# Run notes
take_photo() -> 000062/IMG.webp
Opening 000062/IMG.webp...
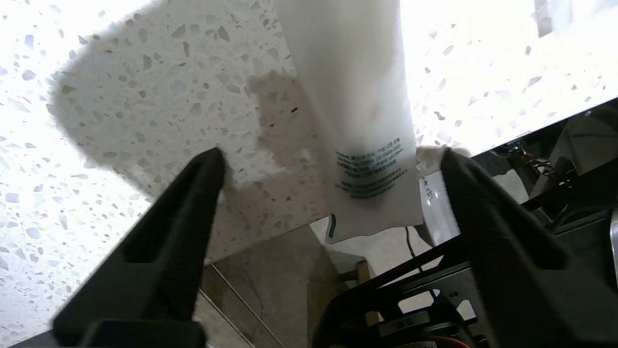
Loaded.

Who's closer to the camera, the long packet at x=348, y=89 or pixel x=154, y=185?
the long packet at x=348, y=89
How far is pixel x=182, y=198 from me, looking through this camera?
3.8 in
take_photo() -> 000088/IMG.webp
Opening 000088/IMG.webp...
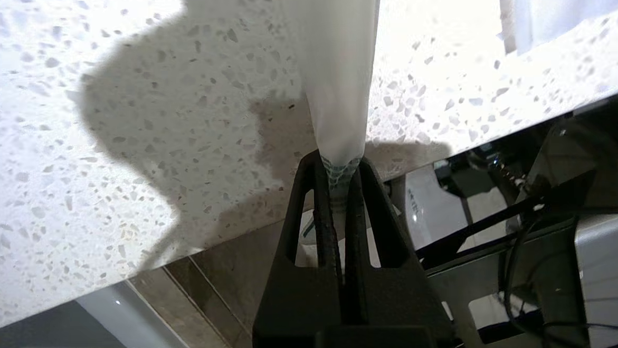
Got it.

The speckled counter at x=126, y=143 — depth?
5.4 in
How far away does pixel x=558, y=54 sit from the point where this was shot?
4.9 in
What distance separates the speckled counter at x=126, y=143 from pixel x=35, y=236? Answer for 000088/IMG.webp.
2.8 in
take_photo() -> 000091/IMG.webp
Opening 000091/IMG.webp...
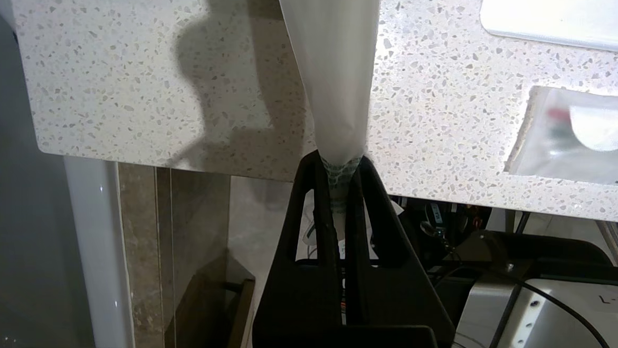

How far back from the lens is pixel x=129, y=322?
25.6 in
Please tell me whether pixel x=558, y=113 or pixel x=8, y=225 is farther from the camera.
pixel x=8, y=225
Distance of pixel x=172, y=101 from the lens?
10.1 in
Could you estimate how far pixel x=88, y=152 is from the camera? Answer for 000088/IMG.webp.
5.5 in
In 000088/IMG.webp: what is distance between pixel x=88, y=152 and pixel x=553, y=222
11.5 in
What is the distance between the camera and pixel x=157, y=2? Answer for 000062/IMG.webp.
4.0 in
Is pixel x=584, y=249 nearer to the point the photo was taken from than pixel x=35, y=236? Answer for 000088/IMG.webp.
nope
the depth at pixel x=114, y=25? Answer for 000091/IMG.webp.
9.3 in
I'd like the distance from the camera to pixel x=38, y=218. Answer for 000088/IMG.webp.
6.0 in
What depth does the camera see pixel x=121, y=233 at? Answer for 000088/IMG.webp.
6.2 in
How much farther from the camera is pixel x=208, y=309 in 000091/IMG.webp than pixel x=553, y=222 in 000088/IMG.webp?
32.0 in
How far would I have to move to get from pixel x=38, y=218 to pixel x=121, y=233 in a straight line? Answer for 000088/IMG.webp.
1.4 in
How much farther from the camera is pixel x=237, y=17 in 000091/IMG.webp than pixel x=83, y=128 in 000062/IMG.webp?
4.5 in
